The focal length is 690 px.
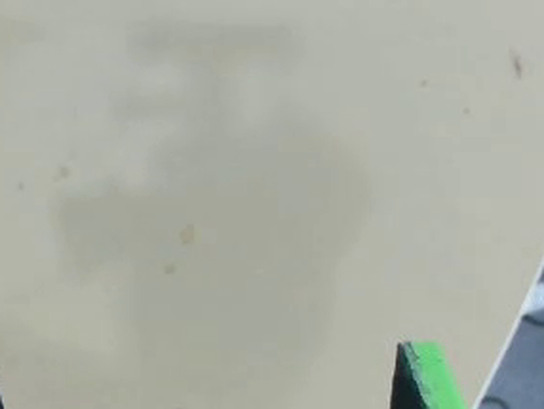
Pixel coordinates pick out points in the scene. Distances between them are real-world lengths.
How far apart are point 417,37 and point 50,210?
0.237 metres

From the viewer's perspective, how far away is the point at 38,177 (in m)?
0.369

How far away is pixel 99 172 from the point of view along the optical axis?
376mm

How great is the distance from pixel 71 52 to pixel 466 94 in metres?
0.237

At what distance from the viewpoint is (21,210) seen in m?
0.370

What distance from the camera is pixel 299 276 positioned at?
409 mm

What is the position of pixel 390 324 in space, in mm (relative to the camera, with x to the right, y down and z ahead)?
(76, 75, 427)

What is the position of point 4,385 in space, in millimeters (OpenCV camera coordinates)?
(-159, 110, 384)

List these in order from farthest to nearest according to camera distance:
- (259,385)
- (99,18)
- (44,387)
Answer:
(259,385)
(44,387)
(99,18)

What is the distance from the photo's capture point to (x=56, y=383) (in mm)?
390

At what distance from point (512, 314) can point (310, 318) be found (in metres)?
0.142

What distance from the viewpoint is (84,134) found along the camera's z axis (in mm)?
370

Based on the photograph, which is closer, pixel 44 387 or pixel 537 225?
pixel 44 387

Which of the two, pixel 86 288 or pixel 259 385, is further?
pixel 259 385

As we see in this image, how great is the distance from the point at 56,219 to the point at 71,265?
0.092ft

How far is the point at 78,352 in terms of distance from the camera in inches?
15.35

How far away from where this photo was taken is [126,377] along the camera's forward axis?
15.69 inches

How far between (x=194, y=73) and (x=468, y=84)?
0.169 meters

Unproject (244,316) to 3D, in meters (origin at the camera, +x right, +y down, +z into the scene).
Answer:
(-0.016, 0.067, 0.406)

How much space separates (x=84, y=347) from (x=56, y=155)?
11.5 cm

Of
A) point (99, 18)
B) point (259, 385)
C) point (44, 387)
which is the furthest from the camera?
point (259, 385)

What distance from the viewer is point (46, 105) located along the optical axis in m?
0.364

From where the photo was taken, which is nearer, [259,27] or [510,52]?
[259,27]
